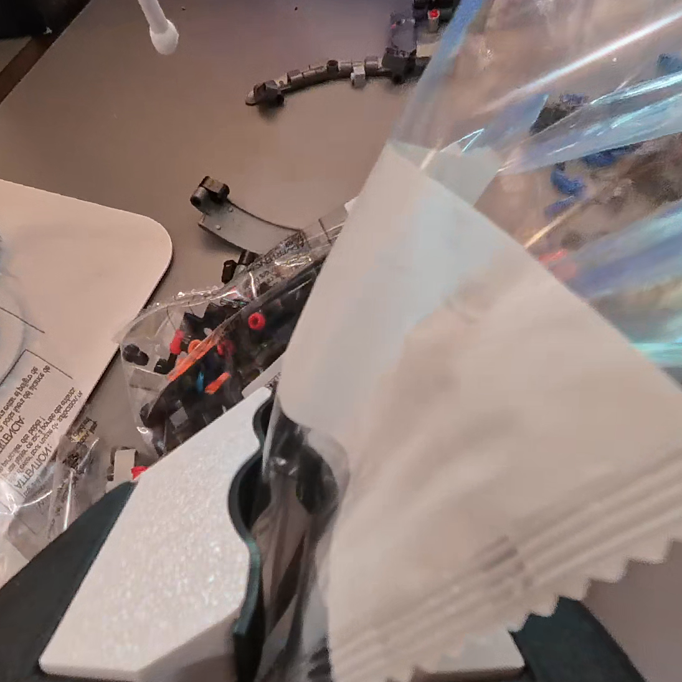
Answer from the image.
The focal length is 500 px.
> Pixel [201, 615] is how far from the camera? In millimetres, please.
62 mm.
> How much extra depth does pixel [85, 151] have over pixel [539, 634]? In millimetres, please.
261 mm.
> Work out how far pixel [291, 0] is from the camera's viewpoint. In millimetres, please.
415 mm.
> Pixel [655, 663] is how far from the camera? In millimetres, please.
173 mm.
